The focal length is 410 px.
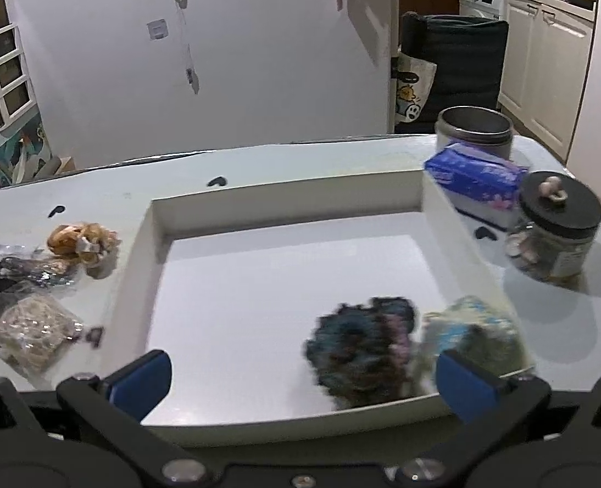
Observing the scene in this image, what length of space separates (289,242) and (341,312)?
16.9 centimetres

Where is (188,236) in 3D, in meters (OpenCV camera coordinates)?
(-0.131, -0.009, 0.467)

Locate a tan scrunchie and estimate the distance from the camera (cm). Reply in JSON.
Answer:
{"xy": [82, 239], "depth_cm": 42.4}

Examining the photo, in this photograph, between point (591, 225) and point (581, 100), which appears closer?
point (591, 225)

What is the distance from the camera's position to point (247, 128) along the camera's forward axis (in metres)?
1.239

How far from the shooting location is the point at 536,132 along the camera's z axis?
202.8 cm

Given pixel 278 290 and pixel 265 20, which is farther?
pixel 265 20

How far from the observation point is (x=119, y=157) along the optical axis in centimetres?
126.8

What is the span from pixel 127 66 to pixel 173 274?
95.8cm

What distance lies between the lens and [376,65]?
1.133m

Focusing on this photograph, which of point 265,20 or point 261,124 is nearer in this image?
point 265,20

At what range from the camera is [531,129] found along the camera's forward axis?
2.074 metres

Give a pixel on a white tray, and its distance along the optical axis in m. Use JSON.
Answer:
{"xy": [458, 222], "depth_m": 0.378}

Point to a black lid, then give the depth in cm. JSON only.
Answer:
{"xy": [554, 228], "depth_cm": 33.5}

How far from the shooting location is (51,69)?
1045mm

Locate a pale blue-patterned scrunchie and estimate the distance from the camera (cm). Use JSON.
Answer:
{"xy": [474, 335], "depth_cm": 25.0}

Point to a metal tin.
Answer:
(474, 126)

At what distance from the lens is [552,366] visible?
0.297 m

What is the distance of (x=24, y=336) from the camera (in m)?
0.323

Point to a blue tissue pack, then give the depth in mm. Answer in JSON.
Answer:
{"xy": [474, 181], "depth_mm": 432}

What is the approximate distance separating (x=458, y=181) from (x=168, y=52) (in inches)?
38.66

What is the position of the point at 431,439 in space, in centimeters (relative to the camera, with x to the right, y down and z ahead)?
(9.6, 14.4, 26.6)

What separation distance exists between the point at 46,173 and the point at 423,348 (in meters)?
1.297
